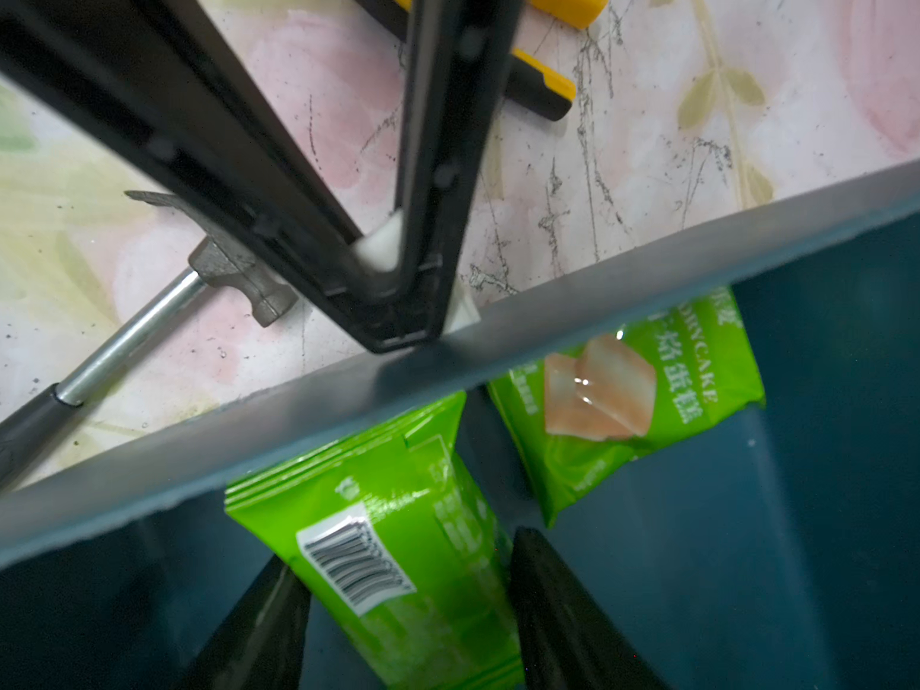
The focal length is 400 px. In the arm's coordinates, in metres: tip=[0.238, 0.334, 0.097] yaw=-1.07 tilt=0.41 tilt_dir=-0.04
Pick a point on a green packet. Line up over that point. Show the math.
Green packet: at (388, 551)
Where the gripper would land: (411, 555)
Gap right in the image ≈ -0.008 m
Gap up in the image ≈ 0.012 m
Image right, in the arm's axes = (cos(yaw), sin(yaw)) = (cos(-1.07), sin(-1.07)) = (0.480, -0.877)
Image up, in the arm's axes = (-sin(yaw), cos(yaw)) = (0.877, 0.480)
Move = gap right × image right + gap up × image up = -0.008 × (0.480, -0.877) + 0.012 × (0.877, 0.480) = (0.007, 0.013) m
Target = tip + move = (0.238, 0.334) + (0.007, 0.013) = (0.245, 0.347) m
Length of the move = √(0.007² + 0.013²) = 0.015 m
Lined up before the move (within 0.02 m)? 0.015 < 0.02, so yes
